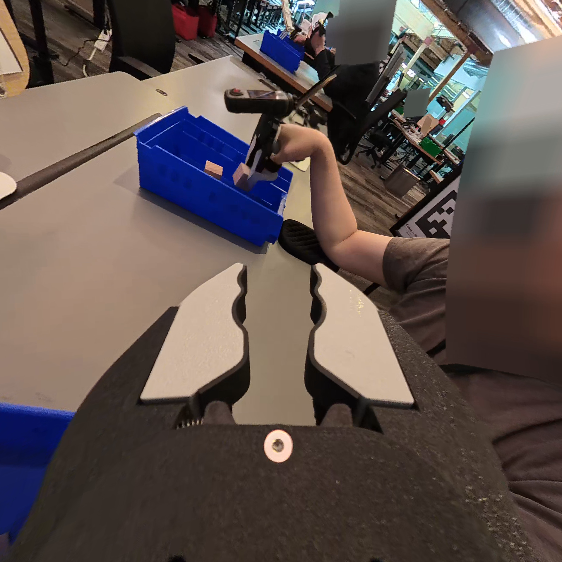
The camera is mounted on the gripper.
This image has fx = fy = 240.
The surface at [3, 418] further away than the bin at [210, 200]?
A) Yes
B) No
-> B) No
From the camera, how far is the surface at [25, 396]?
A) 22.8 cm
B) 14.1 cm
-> A) 22.8 cm
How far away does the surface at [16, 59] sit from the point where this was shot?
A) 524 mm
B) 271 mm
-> B) 271 mm
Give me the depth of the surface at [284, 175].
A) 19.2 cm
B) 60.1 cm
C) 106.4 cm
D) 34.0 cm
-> B) 60.1 cm
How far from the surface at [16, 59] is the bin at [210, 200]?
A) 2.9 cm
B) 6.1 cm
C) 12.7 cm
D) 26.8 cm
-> D) 26.8 cm
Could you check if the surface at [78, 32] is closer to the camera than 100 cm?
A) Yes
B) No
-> B) No
